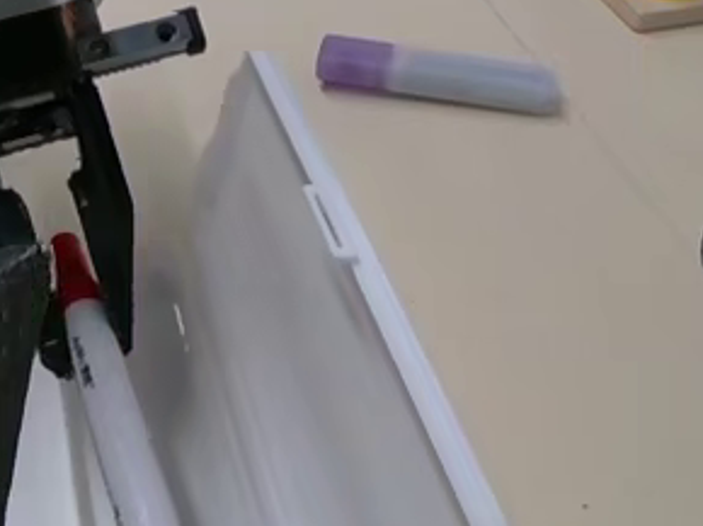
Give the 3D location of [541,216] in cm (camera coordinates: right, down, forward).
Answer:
(7.7, -1.9, 39.6)

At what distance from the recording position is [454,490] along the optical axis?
17.8cm

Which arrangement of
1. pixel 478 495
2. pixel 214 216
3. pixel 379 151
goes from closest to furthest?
pixel 478 495 → pixel 214 216 → pixel 379 151

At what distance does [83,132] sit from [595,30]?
0.332 m

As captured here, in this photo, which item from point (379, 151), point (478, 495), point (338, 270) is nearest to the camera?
point (478, 495)

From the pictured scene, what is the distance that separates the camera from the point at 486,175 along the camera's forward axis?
41.3 cm

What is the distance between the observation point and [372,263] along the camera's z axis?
21.7 cm

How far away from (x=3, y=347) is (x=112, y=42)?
0.193 meters

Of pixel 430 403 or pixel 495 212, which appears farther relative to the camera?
pixel 495 212

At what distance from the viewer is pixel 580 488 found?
0.995ft

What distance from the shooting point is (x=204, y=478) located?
0.953 ft

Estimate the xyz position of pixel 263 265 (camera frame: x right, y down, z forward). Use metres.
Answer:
(-0.027, 0.001, 0.287)

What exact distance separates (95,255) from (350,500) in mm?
96

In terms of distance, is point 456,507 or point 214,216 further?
point 214,216

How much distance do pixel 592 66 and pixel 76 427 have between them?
0.315 meters

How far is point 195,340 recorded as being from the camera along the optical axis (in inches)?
12.98

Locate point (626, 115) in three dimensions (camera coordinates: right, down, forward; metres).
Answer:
(0.129, -0.070, 0.454)

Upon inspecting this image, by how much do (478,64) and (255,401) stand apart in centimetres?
21.9

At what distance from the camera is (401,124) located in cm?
43.5

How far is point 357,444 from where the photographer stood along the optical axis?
0.740ft

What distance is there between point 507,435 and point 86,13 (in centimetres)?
18.4

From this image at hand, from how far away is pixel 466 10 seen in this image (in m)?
0.515
